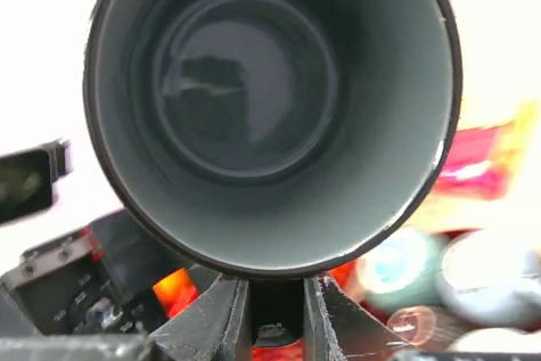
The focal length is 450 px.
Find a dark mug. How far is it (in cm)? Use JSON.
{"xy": [272, 72], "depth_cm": 14.8}
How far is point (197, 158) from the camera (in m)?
0.150
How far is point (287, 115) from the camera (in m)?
0.153
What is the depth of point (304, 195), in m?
0.144
